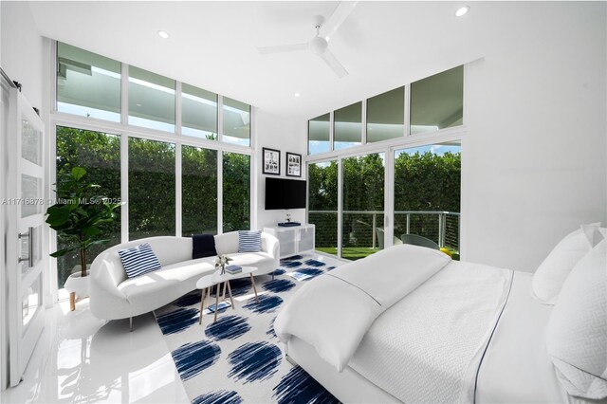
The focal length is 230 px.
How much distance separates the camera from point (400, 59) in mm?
2818

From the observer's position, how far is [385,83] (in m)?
3.44

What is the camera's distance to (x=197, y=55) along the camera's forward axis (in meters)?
2.81

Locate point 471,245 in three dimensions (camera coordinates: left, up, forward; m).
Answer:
(-2.26, -0.58, 3.09)

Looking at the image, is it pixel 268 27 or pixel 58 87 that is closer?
pixel 268 27

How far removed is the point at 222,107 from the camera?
166 inches

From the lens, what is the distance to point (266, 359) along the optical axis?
187 centimetres

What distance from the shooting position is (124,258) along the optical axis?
265 centimetres

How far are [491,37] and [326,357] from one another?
339 centimetres

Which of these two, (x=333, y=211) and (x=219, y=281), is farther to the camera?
(x=333, y=211)

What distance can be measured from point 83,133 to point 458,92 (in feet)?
16.7

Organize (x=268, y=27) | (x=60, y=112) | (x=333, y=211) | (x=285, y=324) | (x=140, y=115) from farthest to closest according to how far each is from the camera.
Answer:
(x=333, y=211)
(x=140, y=115)
(x=60, y=112)
(x=268, y=27)
(x=285, y=324)

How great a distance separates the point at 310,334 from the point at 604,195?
124 inches

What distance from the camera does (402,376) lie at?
1.08 metres

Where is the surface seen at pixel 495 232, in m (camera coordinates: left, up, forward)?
(-2.41, -0.39, 2.89)

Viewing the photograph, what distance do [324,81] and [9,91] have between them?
3.14 metres

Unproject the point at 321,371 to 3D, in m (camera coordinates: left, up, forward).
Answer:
(-0.12, -1.11, 1.51)

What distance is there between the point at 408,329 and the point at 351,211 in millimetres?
3485

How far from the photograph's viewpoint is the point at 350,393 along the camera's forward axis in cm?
134

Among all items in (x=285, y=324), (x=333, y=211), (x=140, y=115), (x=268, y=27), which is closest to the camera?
(x=285, y=324)

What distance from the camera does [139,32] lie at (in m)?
2.44

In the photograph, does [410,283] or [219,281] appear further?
[219,281]

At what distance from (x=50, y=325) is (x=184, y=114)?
3162 mm
